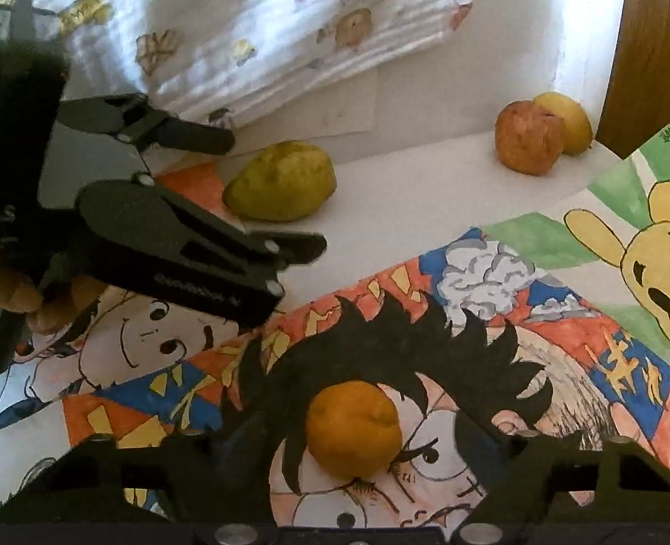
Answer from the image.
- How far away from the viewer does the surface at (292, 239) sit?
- 7.7 inches from the camera.
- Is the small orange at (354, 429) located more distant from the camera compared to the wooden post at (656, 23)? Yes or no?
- No
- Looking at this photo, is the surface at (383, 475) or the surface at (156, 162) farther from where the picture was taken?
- That would be the surface at (156, 162).
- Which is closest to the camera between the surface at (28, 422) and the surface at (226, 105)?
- I'd say the surface at (28, 422).
